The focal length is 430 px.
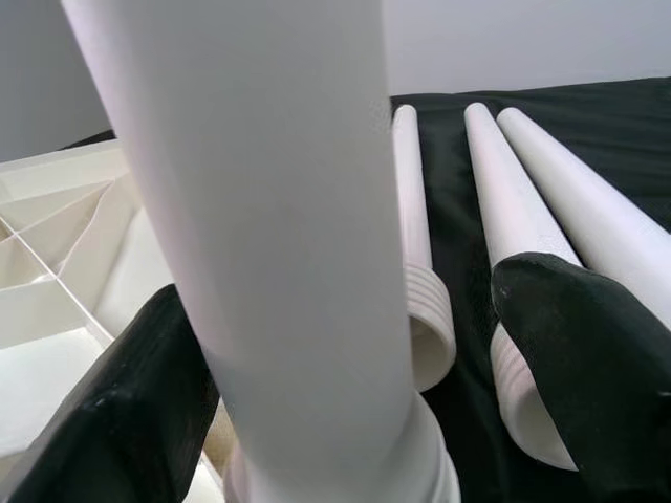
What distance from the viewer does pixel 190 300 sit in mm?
62

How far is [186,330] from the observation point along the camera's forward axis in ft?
0.222

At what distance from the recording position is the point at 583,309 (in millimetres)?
68

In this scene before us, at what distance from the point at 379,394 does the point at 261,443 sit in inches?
0.86

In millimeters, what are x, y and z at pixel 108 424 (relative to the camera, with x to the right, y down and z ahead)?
(-30, 24, 55)

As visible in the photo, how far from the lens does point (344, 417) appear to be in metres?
0.065

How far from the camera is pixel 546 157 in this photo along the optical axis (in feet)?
0.930

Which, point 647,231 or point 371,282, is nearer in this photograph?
point 371,282

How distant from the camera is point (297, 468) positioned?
0.069m

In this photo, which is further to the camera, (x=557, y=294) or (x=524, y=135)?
(x=524, y=135)

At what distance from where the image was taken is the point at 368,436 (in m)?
0.069

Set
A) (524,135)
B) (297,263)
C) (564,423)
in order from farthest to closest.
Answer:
(524,135) → (564,423) → (297,263)

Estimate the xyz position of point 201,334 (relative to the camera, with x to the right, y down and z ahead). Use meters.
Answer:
(-0.021, 0.014, 0.065)

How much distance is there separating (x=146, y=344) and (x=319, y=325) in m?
0.027

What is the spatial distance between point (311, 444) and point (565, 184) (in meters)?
0.241

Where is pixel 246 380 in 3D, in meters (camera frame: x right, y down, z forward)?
(-0.014, 0.021, 0.064)

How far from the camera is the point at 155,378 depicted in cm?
6.0

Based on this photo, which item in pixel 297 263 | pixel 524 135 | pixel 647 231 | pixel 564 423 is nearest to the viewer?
pixel 297 263

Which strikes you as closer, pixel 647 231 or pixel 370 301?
pixel 370 301

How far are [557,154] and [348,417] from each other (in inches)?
10.92

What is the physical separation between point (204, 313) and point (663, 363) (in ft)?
0.210

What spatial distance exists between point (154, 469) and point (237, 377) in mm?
17

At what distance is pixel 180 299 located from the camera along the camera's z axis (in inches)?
2.62
